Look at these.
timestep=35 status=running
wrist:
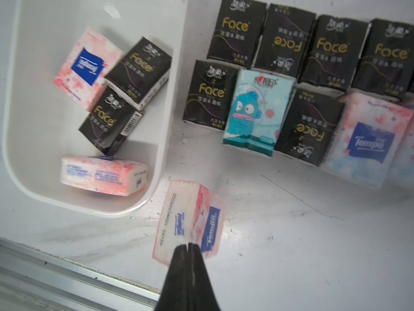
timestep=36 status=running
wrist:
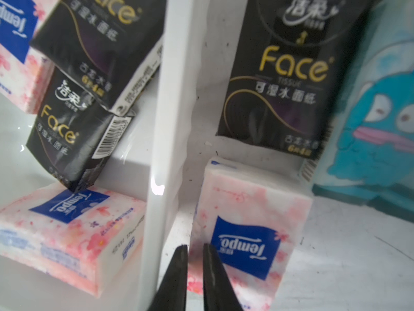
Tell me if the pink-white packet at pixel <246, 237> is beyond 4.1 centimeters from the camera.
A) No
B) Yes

B)

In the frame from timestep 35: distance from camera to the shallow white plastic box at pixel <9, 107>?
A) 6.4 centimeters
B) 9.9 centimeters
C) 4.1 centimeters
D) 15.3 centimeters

D)

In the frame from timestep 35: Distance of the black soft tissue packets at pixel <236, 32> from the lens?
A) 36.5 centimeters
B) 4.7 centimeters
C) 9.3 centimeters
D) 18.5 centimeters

D)

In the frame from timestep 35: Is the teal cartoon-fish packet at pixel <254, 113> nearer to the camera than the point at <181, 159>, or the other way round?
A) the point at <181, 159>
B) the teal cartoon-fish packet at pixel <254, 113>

B)

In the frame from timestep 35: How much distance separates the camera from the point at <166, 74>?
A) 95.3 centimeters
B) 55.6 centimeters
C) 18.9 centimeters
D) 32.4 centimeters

C)

